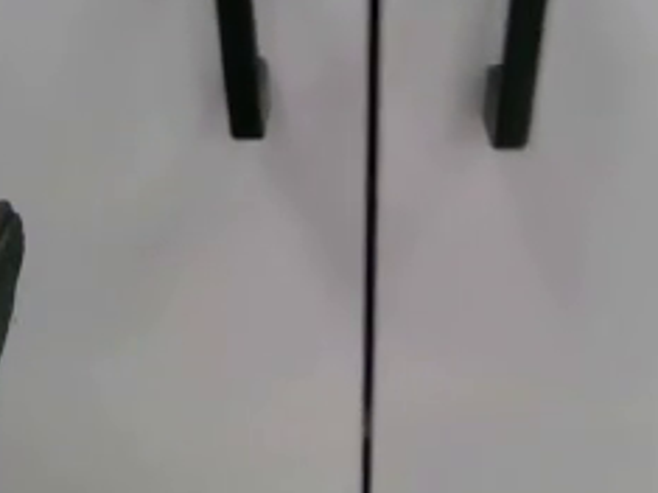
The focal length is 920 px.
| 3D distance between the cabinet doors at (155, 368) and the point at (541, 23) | 19.1 cm |
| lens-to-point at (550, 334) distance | 31.2 cm |
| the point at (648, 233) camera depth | 28.6 cm |
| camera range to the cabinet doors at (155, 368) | 33.6 cm |
